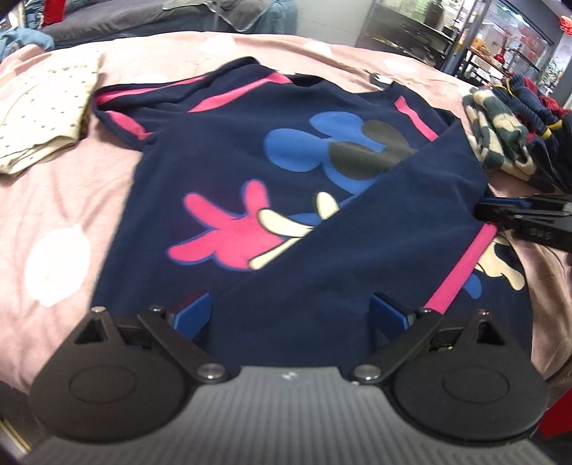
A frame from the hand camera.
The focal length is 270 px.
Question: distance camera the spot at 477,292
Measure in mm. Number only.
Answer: 174

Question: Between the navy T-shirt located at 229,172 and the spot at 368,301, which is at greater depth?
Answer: navy T-shirt located at 229,172

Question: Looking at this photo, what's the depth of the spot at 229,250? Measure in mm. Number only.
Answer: 183

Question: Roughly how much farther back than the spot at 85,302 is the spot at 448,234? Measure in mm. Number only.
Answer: 56

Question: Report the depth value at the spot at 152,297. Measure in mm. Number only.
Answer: 153

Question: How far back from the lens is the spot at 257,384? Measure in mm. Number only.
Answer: 56

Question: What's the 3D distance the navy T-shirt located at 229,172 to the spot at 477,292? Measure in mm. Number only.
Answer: 235

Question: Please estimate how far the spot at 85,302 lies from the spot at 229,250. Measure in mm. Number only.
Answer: 119

